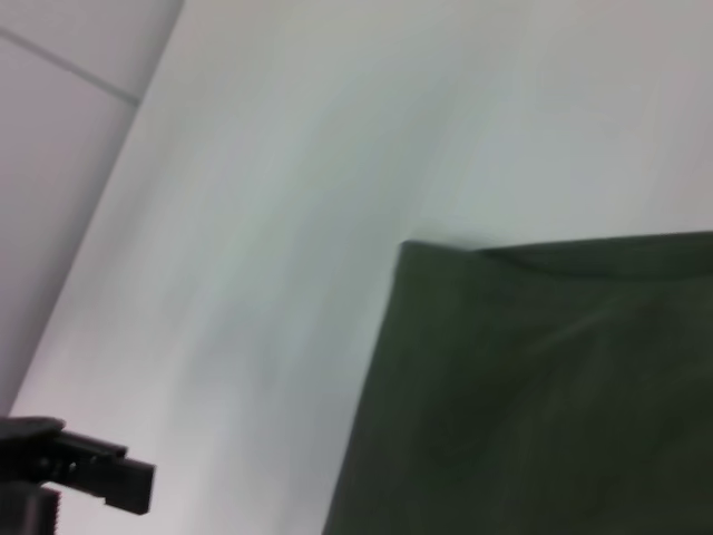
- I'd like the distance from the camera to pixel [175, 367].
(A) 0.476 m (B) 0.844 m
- A
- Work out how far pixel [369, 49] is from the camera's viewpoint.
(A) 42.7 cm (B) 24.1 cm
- A
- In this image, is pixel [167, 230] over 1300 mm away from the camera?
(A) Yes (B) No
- B
